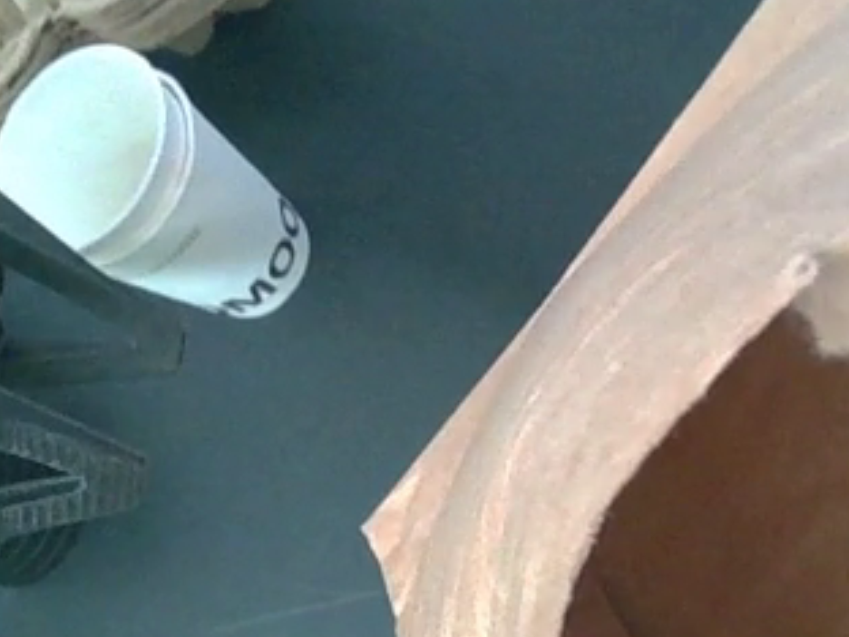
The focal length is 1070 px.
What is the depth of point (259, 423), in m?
0.507
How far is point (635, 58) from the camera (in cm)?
47.1
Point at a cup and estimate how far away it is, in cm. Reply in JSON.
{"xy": [151, 191], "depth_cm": 40.2}
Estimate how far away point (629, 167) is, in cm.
46.1
